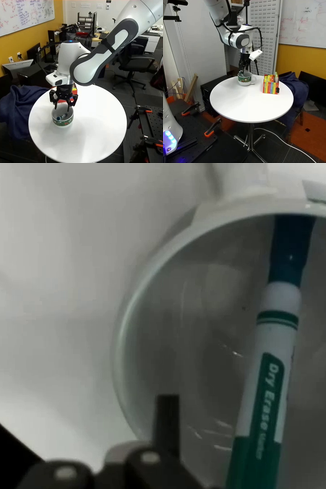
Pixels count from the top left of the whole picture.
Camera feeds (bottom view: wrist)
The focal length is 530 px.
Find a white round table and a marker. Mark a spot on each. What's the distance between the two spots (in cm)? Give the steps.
White round table: at (0, 300), depth ≈ 29.1 cm
Marker: at (266, 400), depth ≈ 20.5 cm
Offset across the image ≈ 14.1 cm
Depth offset = 29.1 − 20.5 = 8.6 cm
Total distance = √(offset across the image² + depth offset²) = √(14.1² + 8.6²) = 16.5 cm
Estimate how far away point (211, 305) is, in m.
0.266
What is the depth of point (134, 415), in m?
0.201
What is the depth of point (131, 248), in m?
0.268
